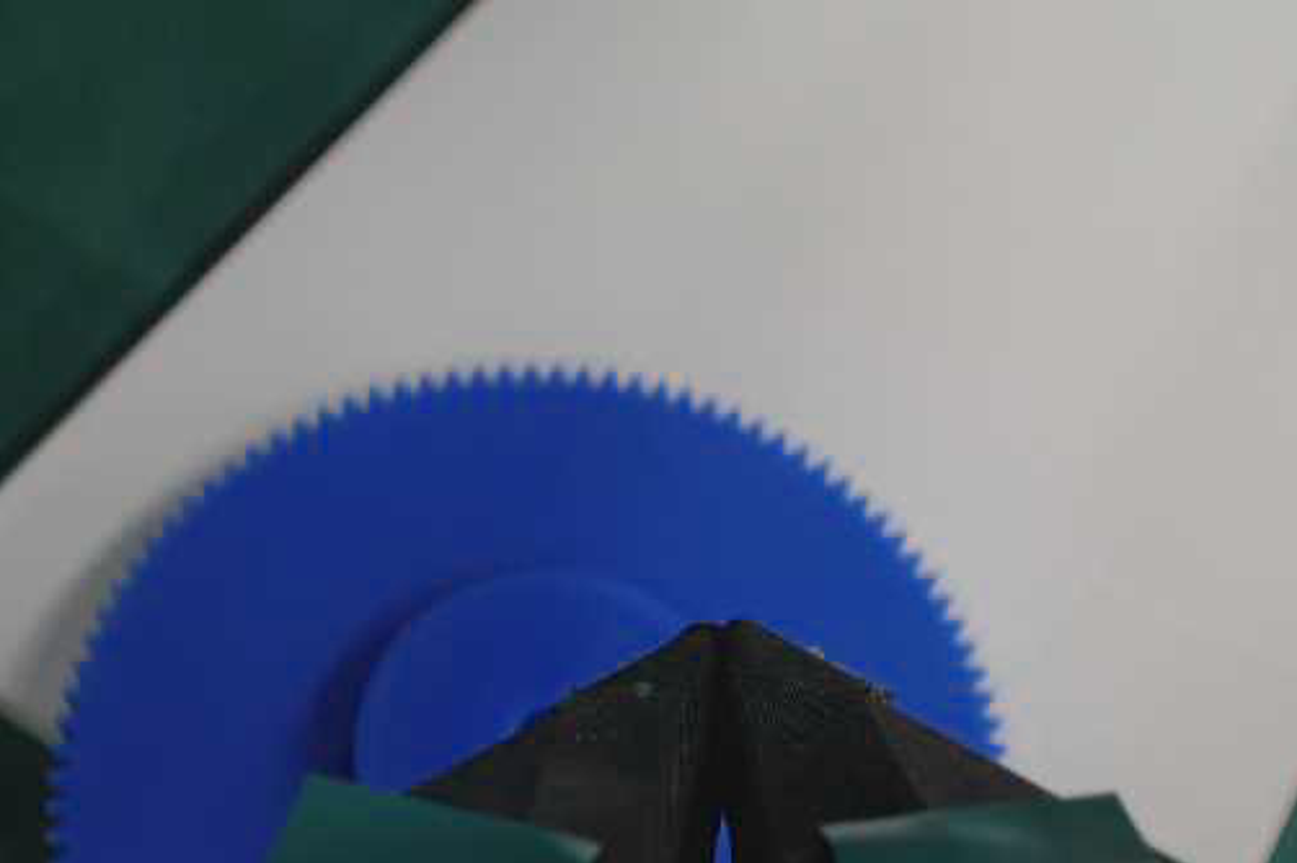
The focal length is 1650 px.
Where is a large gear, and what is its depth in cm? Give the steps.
Location: (523, 518)
Endpoints: (59, 762), (877, 515)
Apparent size = √((877 - 59)² + (762 - 515)²) = 854 px
True size ≈ 14.0 cm
Distance from the camera = focal length · true size / apparent size = 1650 · 14.0 / 854 = 27.0 cm
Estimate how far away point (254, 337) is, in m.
0.305
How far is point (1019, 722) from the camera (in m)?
0.299
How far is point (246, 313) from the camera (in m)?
0.307
